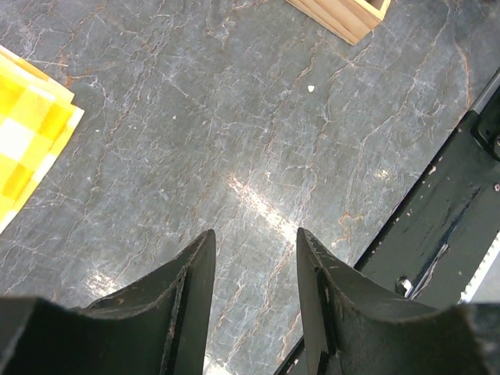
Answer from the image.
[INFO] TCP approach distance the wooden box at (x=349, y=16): 24.9 cm
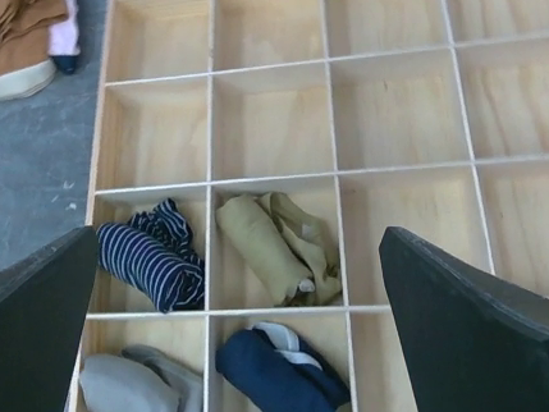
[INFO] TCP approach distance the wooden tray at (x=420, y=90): 28.1 cm
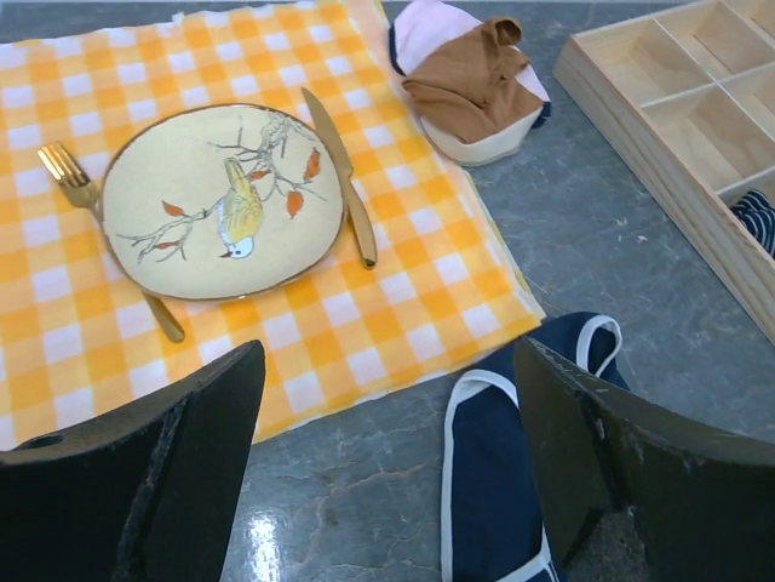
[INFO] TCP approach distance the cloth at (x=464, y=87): 34.1 cm
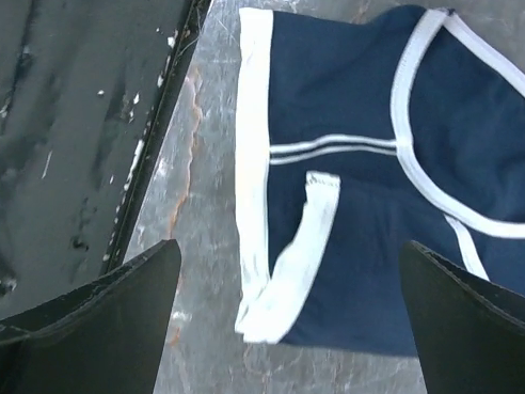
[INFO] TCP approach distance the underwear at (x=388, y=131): 8.0 cm
